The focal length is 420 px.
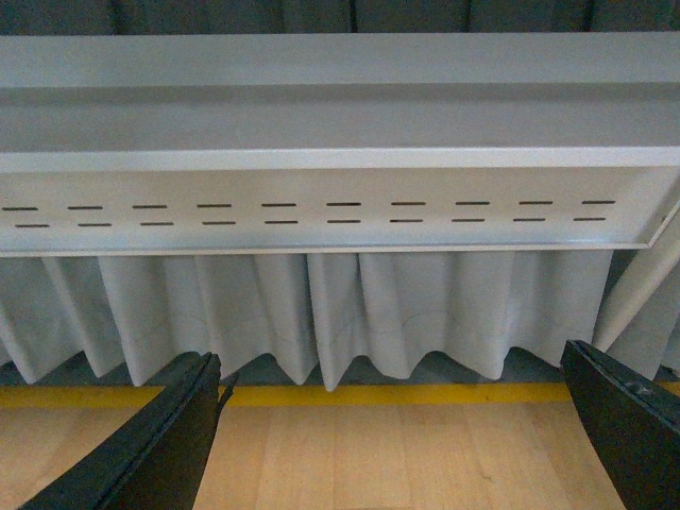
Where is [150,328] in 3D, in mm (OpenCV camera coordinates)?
(-335, 121, 741)

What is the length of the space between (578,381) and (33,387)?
3.389ft

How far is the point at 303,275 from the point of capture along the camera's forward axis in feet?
2.253

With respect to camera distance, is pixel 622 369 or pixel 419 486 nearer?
pixel 622 369

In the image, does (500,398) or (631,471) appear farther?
(500,398)

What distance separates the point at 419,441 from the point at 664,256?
1.551 feet

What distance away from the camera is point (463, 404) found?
78.1 cm

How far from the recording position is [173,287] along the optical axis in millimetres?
751

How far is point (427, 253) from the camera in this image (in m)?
0.724

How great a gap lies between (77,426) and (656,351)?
1035 millimetres

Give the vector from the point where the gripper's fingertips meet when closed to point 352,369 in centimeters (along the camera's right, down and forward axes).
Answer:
(1.5, 19.4, 74.0)

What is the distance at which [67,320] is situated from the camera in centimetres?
75.4

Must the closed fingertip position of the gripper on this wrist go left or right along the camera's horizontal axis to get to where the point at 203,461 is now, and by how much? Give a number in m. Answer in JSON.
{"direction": "left", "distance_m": 0.037}

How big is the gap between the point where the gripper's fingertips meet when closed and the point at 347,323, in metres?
0.633

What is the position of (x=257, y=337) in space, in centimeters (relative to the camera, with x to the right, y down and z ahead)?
(-15.7, 14.6, 80.2)

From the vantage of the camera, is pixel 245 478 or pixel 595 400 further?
pixel 245 478

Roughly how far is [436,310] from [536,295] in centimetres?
17.6

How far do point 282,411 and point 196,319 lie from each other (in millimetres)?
230

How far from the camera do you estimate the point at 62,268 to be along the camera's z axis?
692 mm

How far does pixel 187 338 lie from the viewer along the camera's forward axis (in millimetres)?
767

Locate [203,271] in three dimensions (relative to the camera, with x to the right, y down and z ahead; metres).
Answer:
(-0.221, 0.018, 0.683)

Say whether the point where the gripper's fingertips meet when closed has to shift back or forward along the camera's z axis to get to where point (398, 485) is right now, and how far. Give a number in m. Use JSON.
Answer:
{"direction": "forward", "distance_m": 0.570}

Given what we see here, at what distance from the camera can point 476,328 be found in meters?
0.759

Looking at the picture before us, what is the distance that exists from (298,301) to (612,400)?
0.634 metres

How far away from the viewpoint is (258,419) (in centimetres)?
76.2
